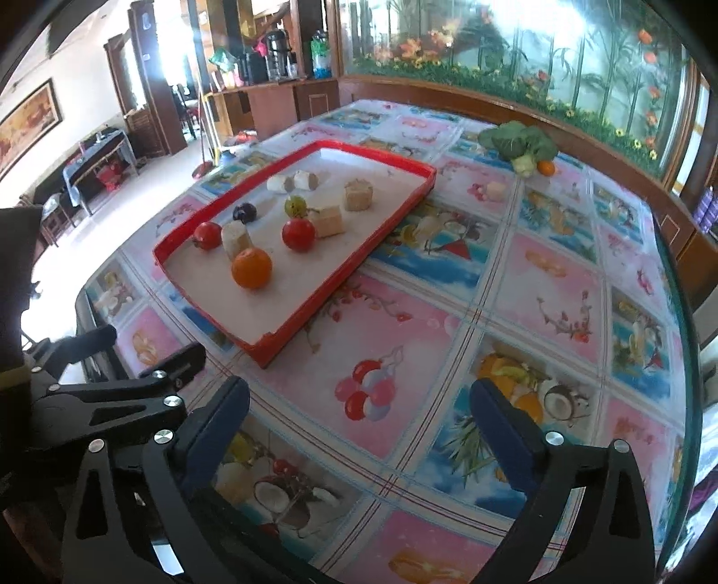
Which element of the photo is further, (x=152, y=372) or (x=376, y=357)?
(x=376, y=357)

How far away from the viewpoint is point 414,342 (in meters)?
0.201

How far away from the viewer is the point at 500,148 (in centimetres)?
36.8

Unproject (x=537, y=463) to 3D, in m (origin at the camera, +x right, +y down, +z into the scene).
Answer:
(0.051, 0.047, 0.056)

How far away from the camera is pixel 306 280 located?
0.778ft

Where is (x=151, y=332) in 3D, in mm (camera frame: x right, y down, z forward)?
(-197, 32, 209)

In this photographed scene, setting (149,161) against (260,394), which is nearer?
(260,394)

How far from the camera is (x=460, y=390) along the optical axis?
6.95 inches

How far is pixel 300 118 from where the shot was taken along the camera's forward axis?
1300 mm

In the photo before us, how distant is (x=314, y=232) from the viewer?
0.252 metres

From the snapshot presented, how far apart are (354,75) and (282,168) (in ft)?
4.159

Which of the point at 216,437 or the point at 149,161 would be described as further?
the point at 149,161

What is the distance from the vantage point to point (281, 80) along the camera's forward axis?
1.192 meters

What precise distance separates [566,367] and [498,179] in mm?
297

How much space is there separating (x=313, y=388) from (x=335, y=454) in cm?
4.9

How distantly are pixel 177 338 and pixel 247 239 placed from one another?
11.3 centimetres

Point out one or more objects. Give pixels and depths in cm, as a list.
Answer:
- small orange fruit (546, 167): 35.5 cm

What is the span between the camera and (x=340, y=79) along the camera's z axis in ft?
3.695
